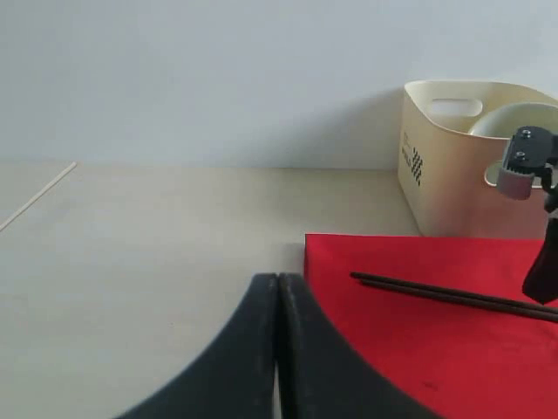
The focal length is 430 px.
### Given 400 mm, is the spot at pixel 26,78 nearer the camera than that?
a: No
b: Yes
a

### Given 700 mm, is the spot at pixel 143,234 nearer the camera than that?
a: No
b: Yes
b

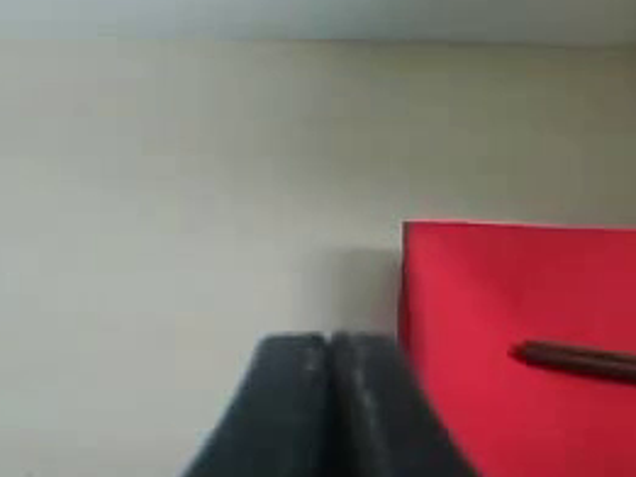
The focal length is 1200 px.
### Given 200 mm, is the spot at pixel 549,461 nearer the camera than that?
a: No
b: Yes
a

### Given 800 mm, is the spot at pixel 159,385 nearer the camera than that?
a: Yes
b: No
a

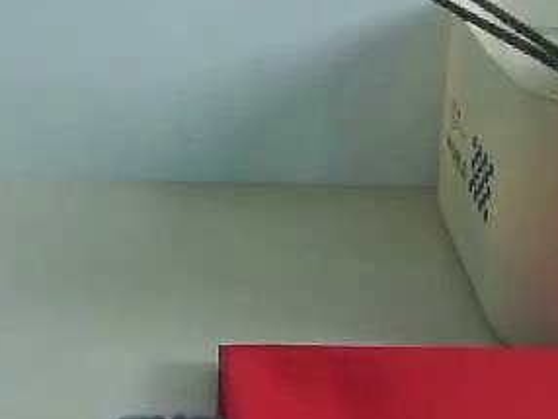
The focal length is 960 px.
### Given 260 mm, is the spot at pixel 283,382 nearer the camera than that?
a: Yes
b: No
b

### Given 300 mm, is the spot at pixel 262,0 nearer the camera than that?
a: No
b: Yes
a

